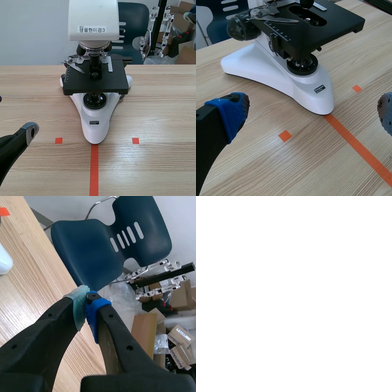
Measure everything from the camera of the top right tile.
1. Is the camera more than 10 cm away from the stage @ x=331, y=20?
yes
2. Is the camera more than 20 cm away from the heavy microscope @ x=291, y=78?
yes
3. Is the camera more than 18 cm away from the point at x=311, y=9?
yes
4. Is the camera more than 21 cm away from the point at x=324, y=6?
yes
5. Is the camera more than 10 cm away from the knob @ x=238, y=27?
yes
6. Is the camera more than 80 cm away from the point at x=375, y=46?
no
